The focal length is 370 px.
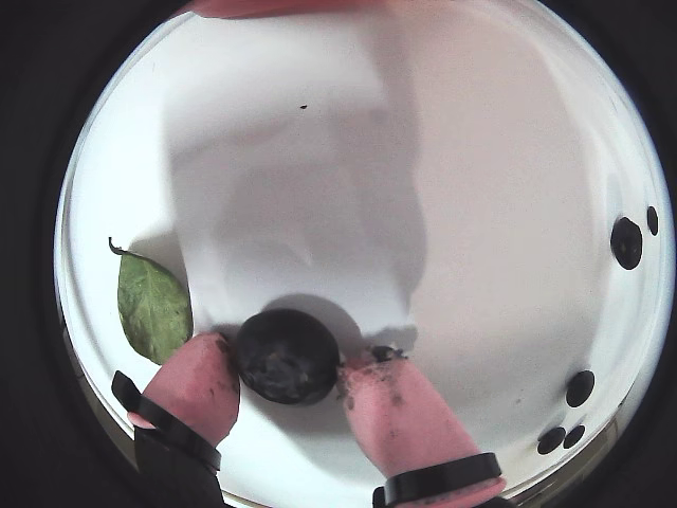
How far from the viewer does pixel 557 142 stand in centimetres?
11.2

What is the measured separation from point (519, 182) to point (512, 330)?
0.047 metres

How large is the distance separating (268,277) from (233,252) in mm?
13

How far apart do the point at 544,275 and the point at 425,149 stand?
0.055 metres

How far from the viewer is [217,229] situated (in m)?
0.112

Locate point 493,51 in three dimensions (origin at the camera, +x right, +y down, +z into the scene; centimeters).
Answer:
(5.4, -6.6, 10.8)

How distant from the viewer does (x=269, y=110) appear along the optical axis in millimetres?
107

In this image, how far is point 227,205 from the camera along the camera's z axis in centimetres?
11.1

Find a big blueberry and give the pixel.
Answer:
(287,359)

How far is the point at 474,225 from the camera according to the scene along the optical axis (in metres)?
0.114

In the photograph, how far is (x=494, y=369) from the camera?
0.396 feet

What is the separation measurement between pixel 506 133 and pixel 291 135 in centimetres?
6.5

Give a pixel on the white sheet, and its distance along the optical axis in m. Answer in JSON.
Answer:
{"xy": [444, 159], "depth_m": 0.111}

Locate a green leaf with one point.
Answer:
[153, 307]

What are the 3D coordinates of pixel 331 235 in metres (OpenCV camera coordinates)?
(0.007, -0.013, 0.113)

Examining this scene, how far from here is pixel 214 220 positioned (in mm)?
111

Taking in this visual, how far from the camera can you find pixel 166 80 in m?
0.105
